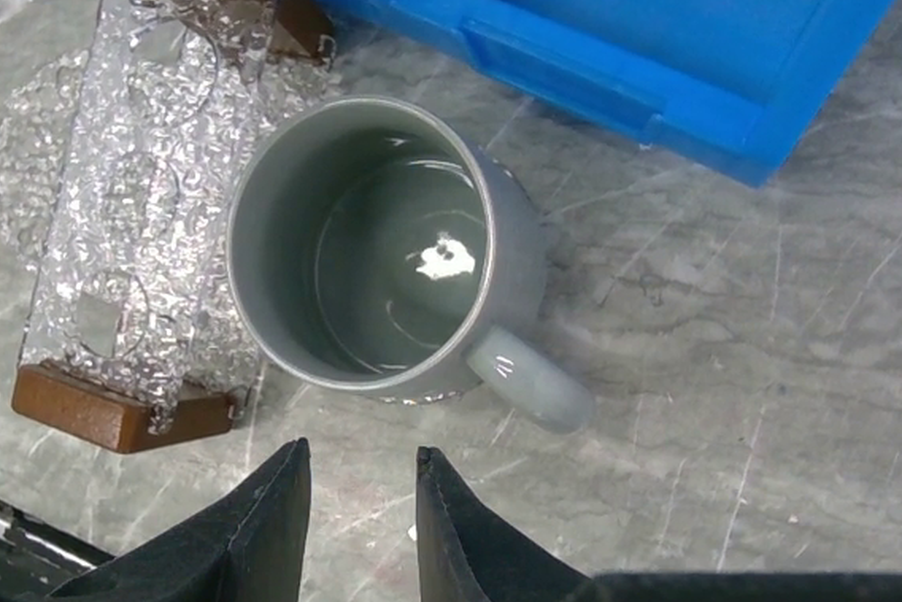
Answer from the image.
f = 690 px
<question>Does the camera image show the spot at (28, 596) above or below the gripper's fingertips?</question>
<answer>The spot at (28, 596) appears below the gripper's fingertips in the camera image.</answer>
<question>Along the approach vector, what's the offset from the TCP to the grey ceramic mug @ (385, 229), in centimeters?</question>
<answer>About 15.3 centimeters.</answer>
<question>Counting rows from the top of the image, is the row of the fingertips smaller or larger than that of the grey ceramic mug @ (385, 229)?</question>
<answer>The row number is larger for the fingertips.</answer>
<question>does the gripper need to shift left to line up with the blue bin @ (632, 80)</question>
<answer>No</answer>
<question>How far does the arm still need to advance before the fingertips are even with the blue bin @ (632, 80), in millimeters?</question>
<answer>It's 129 millimeters.</answer>
